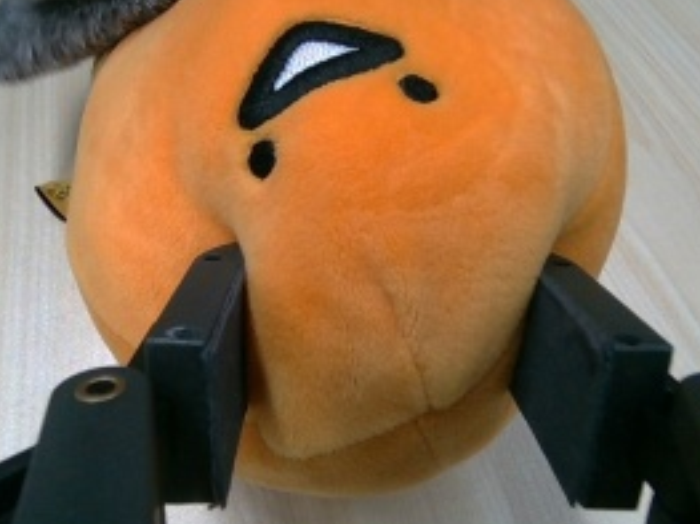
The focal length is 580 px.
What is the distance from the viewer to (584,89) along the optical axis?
9.3cm

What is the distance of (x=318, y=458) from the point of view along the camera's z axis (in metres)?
0.09

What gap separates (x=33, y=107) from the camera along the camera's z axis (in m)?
0.21

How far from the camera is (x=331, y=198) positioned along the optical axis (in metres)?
0.08

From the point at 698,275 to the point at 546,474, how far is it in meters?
0.09

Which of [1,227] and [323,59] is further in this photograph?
[1,227]

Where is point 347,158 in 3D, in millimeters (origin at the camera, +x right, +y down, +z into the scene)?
(0, -14, 77)

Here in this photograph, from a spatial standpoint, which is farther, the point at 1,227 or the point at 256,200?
the point at 1,227

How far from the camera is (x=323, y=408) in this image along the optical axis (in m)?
0.08

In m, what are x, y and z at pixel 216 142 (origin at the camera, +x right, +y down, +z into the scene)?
(-0.020, -0.018, 0.085)

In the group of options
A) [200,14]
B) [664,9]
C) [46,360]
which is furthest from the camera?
[664,9]

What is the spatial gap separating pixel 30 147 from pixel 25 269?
0.05 m

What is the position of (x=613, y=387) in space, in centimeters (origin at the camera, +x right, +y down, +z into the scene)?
(3.1, 1.5, 7.0)

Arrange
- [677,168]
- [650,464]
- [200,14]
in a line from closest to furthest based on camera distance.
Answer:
[650,464], [200,14], [677,168]

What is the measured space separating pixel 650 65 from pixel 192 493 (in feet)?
0.89

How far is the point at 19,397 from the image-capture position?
0.509 feet

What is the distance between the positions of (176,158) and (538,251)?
0.184ft

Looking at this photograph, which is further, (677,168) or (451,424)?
(677,168)

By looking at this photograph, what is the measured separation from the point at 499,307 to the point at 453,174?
0.02 m

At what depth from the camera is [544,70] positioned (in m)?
0.09

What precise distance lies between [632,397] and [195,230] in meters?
0.06

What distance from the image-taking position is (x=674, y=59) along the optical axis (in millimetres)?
266

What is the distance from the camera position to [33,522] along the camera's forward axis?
4.6 cm
